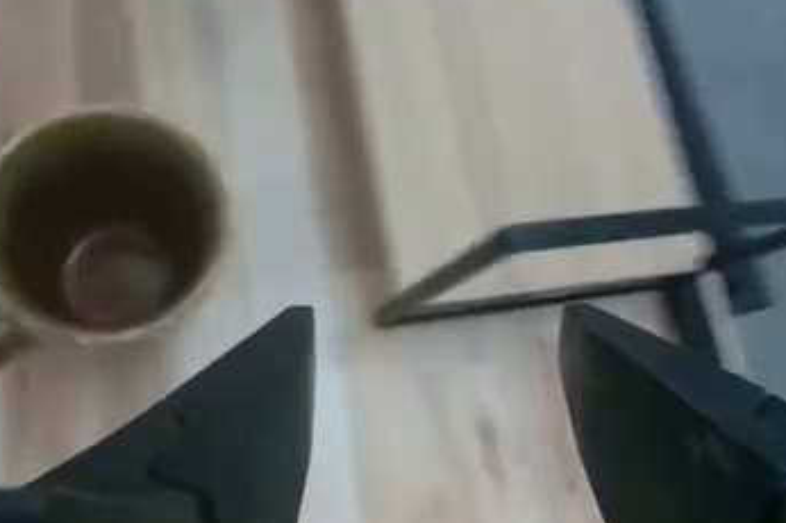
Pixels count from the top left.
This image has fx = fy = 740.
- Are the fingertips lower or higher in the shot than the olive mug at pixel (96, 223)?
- The fingertips are lower in the shot.
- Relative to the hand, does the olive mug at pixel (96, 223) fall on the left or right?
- Left, that's it.
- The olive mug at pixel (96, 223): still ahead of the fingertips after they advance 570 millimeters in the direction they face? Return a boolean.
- False
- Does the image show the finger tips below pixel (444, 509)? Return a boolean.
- False.
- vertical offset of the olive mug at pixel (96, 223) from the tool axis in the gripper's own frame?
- You'd move 94 millimeters down.
